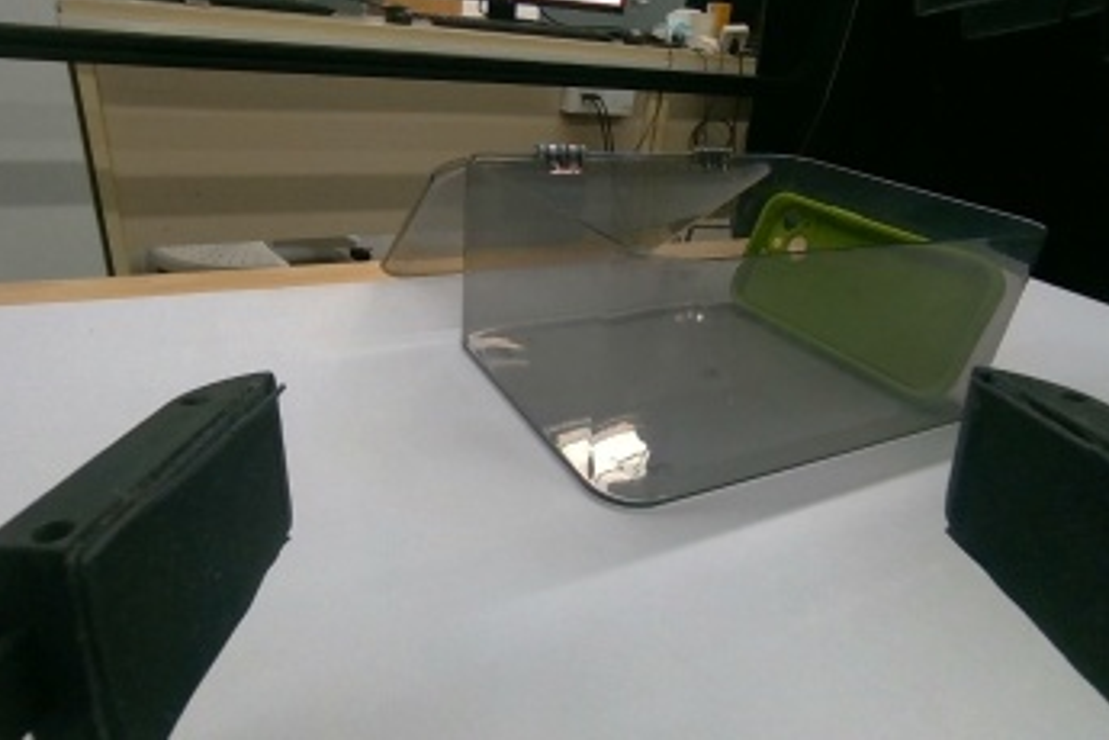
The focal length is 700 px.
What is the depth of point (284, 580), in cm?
21.3
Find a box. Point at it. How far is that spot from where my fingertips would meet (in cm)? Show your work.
Where the fingertips would meet: pixel (604, 400), depth ≈ 11.4 cm
Box: pixel (740, 310), depth ≈ 23.4 cm
Ahead = object depth - fingertip depth = 23.4 - 11.4 = 12.0 cm
Right of the fingertips ≈ 5.6 cm
Down from the fingertips ≈ -2.2 cm
Total distance = √(ahead² + right² + down²) = √(12.0² + 5.6² + (-2.2)²) = 13.4 cm
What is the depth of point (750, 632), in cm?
21.1
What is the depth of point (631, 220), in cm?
41.2
